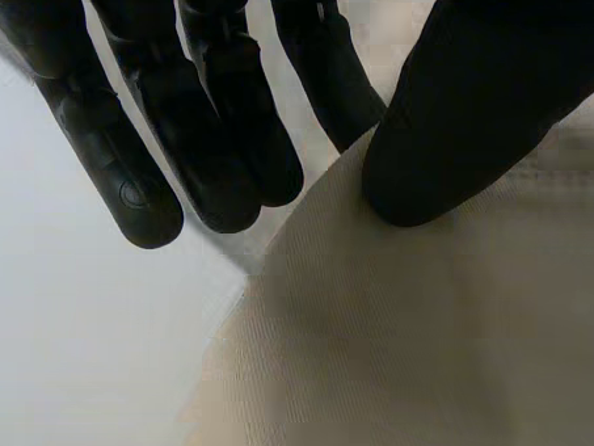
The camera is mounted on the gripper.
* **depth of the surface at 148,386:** 517 millimeters
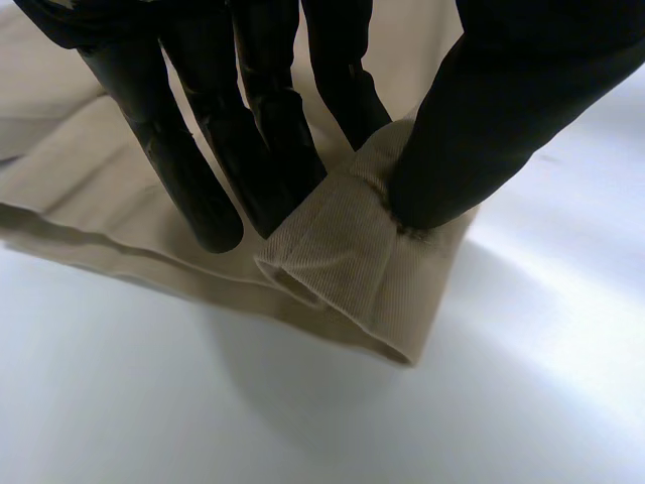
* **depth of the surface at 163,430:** 262 millimeters
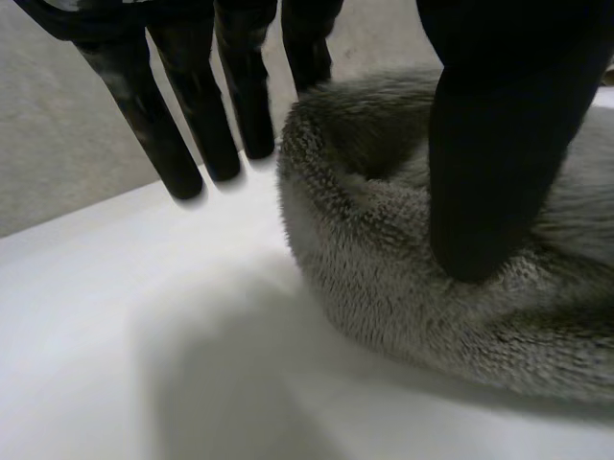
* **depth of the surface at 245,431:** 157 millimeters
